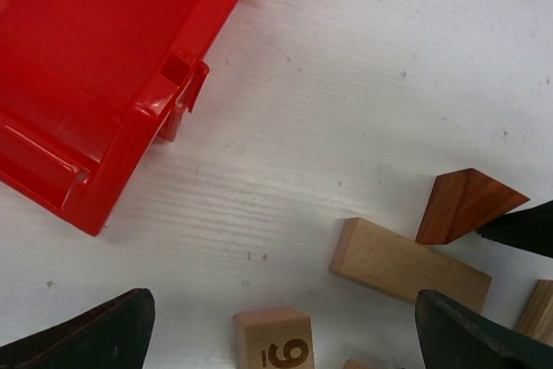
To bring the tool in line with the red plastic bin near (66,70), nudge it left.
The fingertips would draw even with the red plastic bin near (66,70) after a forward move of 10 cm.
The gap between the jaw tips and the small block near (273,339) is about 4 cm.
